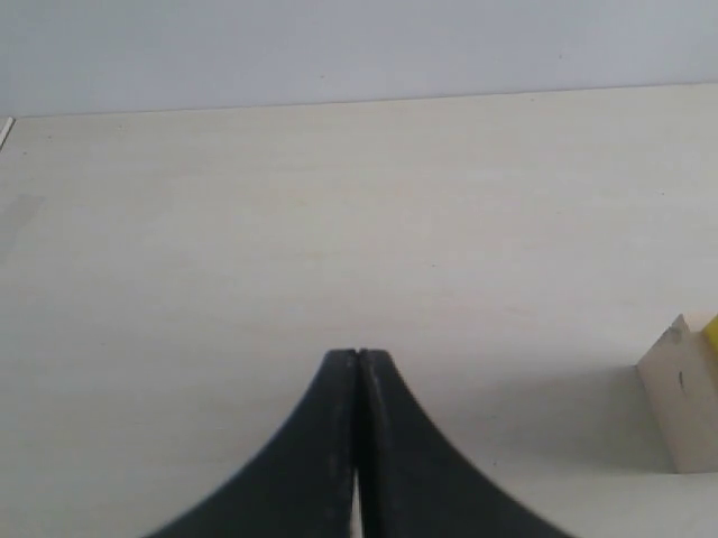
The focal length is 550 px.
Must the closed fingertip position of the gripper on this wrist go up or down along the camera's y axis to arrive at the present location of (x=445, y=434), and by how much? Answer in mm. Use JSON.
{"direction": "down", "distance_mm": 105}

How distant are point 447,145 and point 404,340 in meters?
0.236

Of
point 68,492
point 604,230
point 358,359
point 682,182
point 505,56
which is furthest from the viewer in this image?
point 505,56

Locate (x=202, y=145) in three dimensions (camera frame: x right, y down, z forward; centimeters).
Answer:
(-16.6, -10.7, 59.6)

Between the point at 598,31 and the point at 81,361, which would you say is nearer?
the point at 81,361

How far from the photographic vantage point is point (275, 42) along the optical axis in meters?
0.563

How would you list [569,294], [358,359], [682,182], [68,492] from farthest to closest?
[682,182]
[569,294]
[68,492]
[358,359]

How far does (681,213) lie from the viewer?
0.517 metres

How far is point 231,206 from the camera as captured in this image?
1.774 feet

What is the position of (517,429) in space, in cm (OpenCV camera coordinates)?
(11.6, 13.4, 40.0)

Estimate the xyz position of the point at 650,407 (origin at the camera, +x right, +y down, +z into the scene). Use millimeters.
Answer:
(214, 119, 407)

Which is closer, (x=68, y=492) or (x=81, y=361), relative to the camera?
(x=68, y=492)

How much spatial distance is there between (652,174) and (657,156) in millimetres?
28

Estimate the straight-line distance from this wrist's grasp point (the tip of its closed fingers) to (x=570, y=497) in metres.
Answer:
0.320

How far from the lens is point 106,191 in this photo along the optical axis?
0.558 metres

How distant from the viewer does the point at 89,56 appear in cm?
57.0

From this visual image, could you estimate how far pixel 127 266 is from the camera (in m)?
0.500

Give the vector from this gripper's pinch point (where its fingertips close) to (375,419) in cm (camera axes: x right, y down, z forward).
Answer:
(0.1, -0.4, -3.2)

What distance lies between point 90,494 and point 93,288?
0.575 feet

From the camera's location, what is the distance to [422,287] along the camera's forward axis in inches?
18.77

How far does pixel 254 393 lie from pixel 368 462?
350 mm

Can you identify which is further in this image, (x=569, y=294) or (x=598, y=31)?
(x=598, y=31)

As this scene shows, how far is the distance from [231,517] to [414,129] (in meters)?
0.568

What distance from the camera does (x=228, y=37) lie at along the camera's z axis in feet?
1.828

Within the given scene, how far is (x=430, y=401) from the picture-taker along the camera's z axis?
16.31 inches

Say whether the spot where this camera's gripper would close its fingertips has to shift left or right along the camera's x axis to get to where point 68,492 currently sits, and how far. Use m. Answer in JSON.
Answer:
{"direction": "left", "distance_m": 0.200}

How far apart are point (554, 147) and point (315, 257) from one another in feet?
0.913
